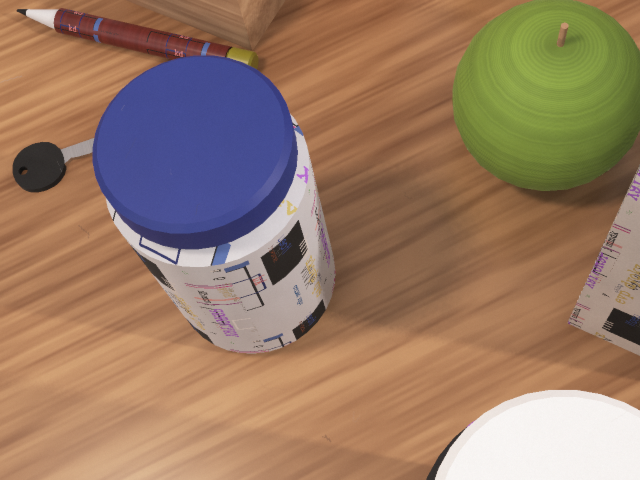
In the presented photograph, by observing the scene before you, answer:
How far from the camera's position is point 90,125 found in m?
0.392

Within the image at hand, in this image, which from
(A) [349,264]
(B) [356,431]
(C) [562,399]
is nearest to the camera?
(C) [562,399]

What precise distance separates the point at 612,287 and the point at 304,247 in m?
0.100

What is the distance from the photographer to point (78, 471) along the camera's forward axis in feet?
1.087

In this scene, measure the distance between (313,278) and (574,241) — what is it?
0.358 feet

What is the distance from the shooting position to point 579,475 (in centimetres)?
17.4

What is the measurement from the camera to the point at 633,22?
1.259 ft

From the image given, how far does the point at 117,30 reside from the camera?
397mm

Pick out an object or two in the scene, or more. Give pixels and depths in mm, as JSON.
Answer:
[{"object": "key", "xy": [46, 164], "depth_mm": 383}]

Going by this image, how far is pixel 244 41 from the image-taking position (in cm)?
39.4

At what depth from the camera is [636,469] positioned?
0.569 ft

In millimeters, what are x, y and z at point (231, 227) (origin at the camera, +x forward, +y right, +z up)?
(243, -24, 3)

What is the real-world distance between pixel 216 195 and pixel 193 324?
9.6 centimetres

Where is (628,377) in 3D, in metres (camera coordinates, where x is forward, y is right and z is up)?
(0.324, 0.112, -0.050)

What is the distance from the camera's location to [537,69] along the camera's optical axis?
305mm

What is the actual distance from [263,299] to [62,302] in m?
0.111

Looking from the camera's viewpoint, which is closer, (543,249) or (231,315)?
(231,315)

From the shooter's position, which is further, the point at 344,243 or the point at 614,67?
the point at 344,243
